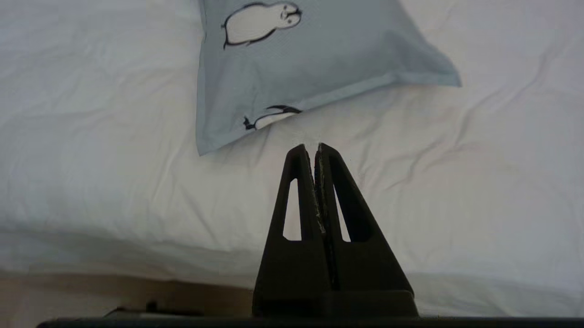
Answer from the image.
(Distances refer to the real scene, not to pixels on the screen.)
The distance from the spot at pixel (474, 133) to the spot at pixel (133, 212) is 0.53 metres.
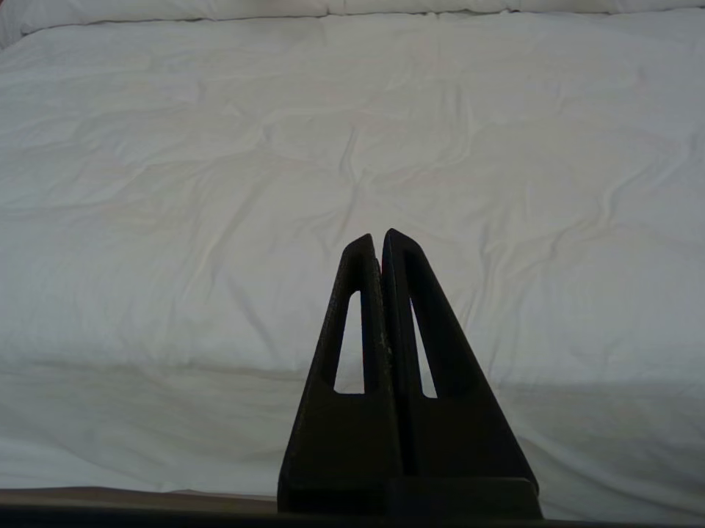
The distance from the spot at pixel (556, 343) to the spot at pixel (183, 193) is 0.45 metres.
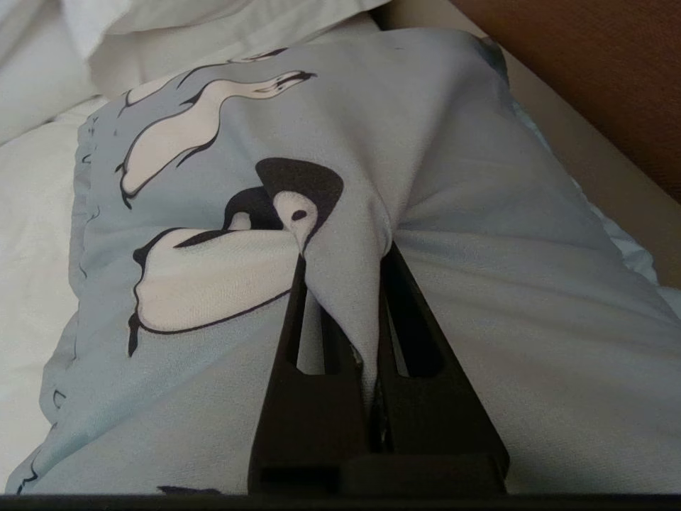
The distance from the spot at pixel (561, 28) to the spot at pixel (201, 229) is 0.33 metres.
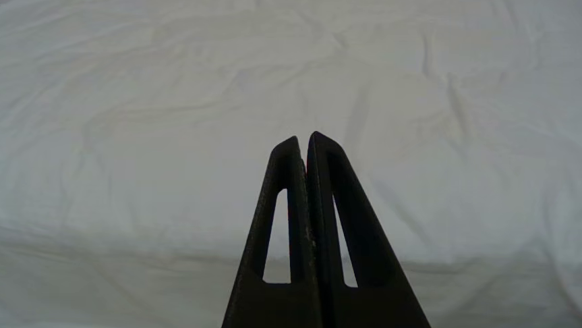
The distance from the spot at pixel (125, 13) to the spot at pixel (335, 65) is 0.39 metres.
